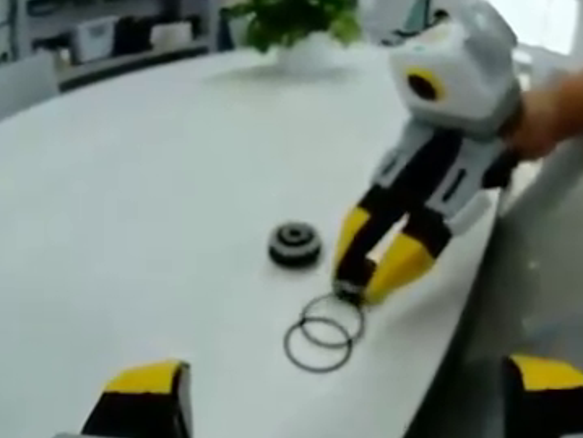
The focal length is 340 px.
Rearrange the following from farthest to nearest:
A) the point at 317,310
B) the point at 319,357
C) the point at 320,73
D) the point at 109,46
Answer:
the point at 109,46 → the point at 320,73 → the point at 317,310 → the point at 319,357

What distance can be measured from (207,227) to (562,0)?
5.202 m

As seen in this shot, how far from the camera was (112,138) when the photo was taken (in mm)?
531

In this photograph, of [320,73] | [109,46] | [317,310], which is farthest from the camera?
[109,46]

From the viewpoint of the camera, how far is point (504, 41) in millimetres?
151

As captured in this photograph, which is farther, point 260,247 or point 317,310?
point 260,247

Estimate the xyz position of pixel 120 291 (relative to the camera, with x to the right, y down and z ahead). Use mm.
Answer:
(-140, 59, 254)

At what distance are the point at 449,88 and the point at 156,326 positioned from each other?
24.9cm

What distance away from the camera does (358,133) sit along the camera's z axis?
0.527 m

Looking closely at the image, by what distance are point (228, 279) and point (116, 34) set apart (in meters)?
2.417

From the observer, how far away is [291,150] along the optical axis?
47.3 cm

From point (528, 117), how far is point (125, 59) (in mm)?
2342

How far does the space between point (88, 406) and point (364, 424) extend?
0.564 feet

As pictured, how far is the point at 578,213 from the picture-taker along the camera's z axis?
22.2 centimetres

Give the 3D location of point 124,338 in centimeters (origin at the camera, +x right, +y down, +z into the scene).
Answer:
(-12.2, 8.5, 21.8)

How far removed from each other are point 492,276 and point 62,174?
0.558 m

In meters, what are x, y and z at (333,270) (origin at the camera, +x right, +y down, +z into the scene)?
(0.030, 0.036, 0.243)

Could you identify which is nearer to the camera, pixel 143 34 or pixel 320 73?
pixel 320 73

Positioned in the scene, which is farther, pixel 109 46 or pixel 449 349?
pixel 109 46

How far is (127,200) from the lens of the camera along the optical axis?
0.366 meters

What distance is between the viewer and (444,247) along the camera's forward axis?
19.9 centimetres

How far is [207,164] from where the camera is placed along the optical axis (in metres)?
0.437

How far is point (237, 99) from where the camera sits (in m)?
0.693
